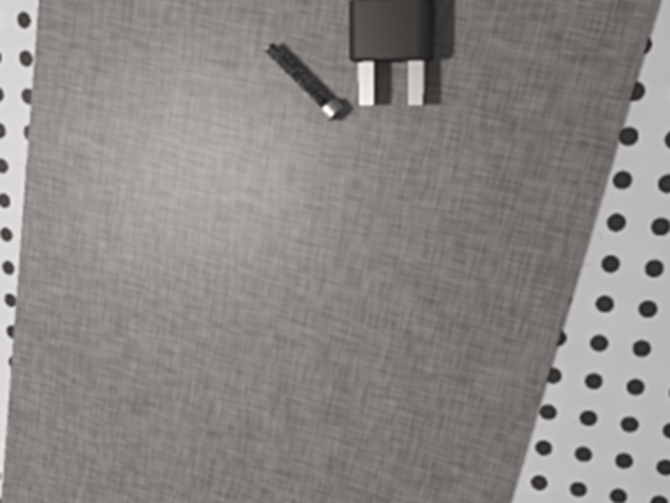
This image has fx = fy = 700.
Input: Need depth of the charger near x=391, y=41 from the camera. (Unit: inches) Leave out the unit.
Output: 11.7
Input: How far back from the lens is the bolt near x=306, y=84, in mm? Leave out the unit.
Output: 320
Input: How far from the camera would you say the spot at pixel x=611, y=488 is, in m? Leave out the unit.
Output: 0.317
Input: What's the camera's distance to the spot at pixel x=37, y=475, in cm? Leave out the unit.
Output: 41.5
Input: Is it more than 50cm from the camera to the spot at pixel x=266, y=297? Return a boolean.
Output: false
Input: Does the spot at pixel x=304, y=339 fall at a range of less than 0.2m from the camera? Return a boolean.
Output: false
